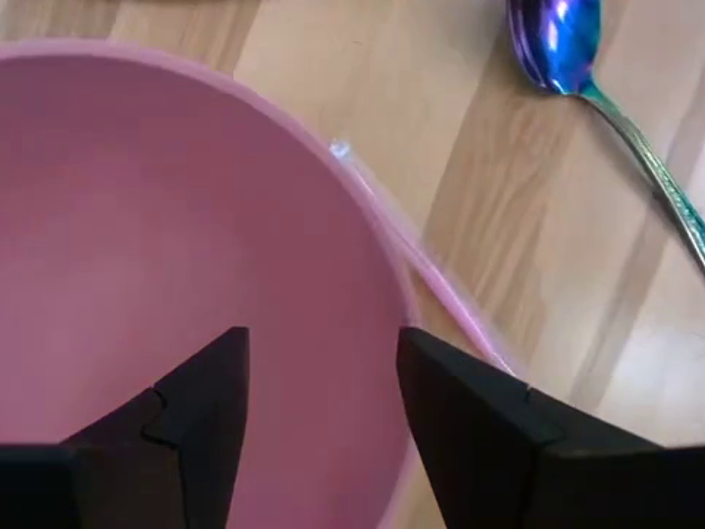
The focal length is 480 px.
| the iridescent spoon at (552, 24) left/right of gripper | right |
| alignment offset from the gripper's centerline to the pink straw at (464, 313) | right: 60 millimeters / down: 24 millimeters |
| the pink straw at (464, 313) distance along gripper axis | 71 millimeters |
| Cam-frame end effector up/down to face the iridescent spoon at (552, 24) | up |
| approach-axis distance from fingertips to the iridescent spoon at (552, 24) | 88 millimeters |
